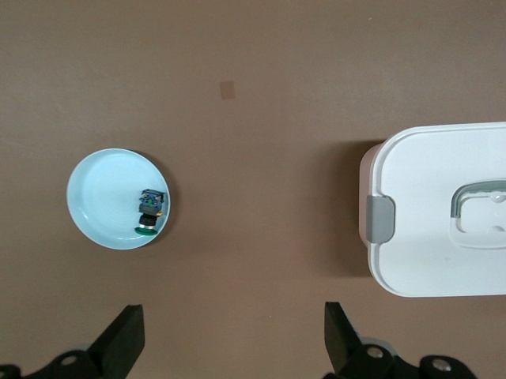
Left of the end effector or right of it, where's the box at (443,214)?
right
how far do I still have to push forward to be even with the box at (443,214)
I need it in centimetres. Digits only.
24.2
